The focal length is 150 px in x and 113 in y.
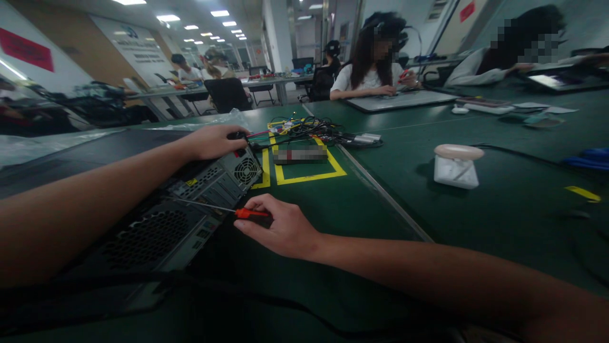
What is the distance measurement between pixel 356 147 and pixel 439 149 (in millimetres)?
206

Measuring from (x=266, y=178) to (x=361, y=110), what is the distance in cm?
73.3

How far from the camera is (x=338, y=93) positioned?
99.4 cm

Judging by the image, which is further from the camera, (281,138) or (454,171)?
(281,138)

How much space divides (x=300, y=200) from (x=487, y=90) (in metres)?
1.703

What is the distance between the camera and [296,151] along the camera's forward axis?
1.589 feet

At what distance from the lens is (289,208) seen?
211mm

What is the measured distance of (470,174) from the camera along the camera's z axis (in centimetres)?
32.8

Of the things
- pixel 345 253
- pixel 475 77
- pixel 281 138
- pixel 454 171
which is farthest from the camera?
pixel 475 77

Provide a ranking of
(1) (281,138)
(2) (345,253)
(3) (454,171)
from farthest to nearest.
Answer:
(1) (281,138) → (3) (454,171) → (2) (345,253)

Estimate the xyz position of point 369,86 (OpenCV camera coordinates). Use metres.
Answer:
(0.480, -0.753, 1.008)

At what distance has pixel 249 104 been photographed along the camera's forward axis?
227.0 cm

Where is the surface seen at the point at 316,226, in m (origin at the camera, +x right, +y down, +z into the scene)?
(0.037, 0.140, 0.292)

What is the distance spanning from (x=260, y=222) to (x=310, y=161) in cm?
30.4

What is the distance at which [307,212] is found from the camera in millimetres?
315

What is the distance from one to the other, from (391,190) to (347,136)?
11.53 inches

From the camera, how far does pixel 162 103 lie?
2.602 meters

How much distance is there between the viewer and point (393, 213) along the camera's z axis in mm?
292

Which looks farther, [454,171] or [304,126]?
[304,126]

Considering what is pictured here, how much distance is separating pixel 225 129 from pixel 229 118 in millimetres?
434

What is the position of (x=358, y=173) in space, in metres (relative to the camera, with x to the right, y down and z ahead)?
(0.161, 0.007, 0.397)

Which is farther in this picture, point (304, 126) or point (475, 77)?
point (475, 77)

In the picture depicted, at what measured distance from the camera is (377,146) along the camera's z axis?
1.643 feet
